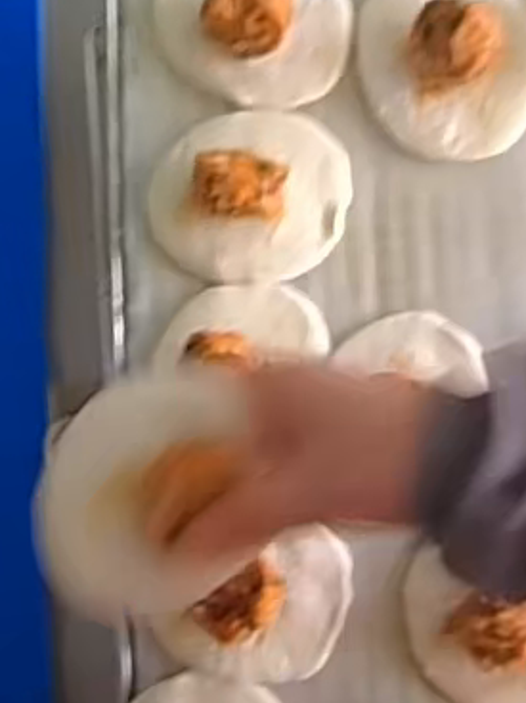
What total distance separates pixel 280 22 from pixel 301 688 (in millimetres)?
326

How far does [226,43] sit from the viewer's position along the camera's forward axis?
1.798ft

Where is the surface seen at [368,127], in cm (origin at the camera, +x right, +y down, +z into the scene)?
(5.4, -11.3, 55.5)

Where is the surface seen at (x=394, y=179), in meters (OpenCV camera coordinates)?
(0.068, -0.086, 0.550)

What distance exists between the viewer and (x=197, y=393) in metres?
0.395

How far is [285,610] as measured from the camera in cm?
51.2

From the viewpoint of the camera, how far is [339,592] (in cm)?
51.0

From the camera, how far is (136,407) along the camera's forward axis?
397mm

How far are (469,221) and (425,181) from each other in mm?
30

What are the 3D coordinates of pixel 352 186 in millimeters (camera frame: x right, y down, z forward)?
(46, -82, 550)

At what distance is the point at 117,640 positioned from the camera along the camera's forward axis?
1.734 ft

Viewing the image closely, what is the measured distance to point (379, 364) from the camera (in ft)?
1.724

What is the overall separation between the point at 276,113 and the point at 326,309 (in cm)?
10.3

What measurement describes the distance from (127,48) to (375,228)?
159 mm

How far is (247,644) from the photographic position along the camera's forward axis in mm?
511

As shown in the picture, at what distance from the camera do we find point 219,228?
54.5 centimetres

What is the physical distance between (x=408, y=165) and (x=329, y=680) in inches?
10.32

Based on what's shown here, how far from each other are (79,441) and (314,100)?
9.46 inches
